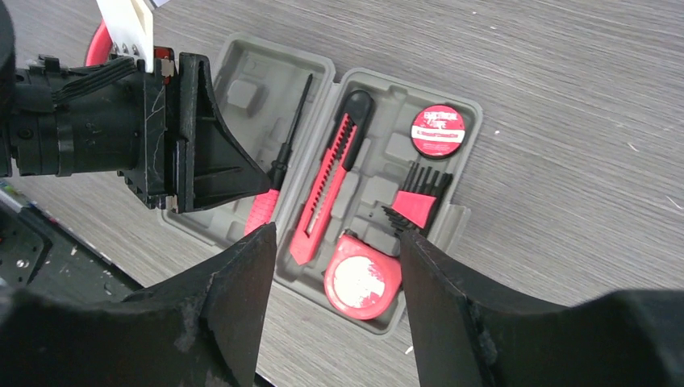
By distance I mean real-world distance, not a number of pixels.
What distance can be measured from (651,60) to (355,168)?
23.9 centimetres

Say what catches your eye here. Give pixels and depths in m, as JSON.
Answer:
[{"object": "round red roll", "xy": [438, 131], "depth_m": 0.278}, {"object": "tape measure", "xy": [363, 278], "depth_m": 0.278}]

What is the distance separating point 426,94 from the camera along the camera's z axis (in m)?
0.284

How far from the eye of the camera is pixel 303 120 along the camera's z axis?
31.5 cm

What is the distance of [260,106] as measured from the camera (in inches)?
13.39

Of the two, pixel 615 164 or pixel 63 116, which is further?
pixel 615 164

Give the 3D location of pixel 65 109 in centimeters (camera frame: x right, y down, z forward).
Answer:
(-14.5, -4.4, 17.9)

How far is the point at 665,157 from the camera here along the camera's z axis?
0.253 metres

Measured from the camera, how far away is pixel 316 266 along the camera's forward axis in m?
0.309

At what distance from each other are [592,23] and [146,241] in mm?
460

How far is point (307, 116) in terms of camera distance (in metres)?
0.313

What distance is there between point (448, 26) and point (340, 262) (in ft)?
0.738

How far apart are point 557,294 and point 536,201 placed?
0.072 metres

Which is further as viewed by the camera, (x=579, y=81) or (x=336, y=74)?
(x=336, y=74)

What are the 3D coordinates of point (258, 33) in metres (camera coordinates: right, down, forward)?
(-0.088, -0.166, 0.358)

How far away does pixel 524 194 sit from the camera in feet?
0.906

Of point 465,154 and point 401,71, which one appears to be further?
point 401,71

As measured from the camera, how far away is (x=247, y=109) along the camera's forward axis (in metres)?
0.331
